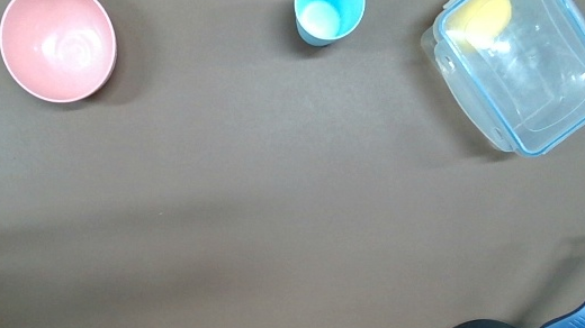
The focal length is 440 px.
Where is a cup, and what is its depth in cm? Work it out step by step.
Pixel: (329, 0)
Endpoints: (295, 9), (365, 0)
Apparent size = √((365 − 295)² + (9 − 0)²) = 71 px
True size ≈ 8.3 cm
Distance from the camera = focal length × true size ÷ apparent size = 440 × 8.3 ÷ 71 = 51.4 cm
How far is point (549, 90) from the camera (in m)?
0.522
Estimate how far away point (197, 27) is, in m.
0.550
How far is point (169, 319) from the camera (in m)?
0.615
